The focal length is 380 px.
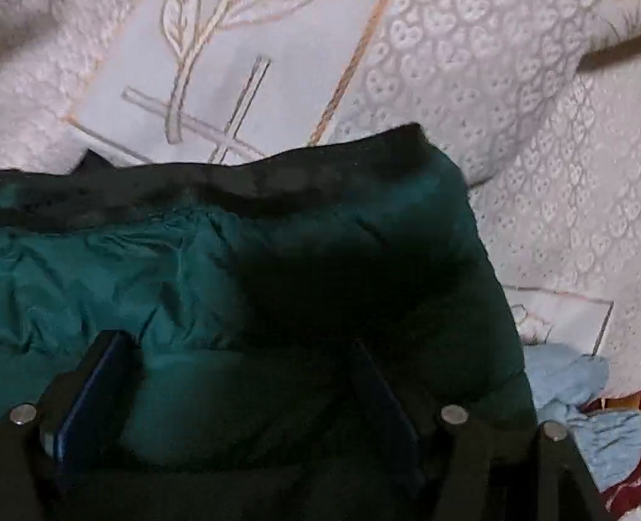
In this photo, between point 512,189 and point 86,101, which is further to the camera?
point 512,189

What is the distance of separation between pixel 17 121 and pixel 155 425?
17.3 centimetres

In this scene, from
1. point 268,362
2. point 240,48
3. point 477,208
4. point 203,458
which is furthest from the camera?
point 477,208

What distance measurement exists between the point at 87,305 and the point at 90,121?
9.0cm

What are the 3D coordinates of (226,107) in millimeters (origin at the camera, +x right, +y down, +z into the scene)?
(-37, -63, 143)

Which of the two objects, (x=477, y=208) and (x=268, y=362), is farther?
(x=477, y=208)

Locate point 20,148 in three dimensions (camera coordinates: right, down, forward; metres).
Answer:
(-0.155, -0.059, 0.146)

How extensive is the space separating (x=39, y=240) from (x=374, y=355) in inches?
5.20

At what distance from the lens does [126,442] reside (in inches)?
3.62

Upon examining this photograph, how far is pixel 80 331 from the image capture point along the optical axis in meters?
0.117

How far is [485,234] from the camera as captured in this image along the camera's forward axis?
0.182m

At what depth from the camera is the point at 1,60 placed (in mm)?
128

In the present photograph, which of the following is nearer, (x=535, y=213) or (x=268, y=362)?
(x=268, y=362)

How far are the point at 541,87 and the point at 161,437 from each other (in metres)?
0.187

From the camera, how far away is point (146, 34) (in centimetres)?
13.7

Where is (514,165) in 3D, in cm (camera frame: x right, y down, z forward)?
(10.1, -4.5, 17.1)

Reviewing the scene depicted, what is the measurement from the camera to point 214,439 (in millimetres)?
97

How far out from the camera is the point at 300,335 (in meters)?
0.121

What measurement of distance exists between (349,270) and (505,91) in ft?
0.311

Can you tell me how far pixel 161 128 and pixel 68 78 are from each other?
0.064 m

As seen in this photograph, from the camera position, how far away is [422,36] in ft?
0.405

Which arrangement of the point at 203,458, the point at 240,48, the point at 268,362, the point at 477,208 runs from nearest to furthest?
the point at 203,458
the point at 268,362
the point at 240,48
the point at 477,208

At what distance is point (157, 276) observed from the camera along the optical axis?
0.390ft
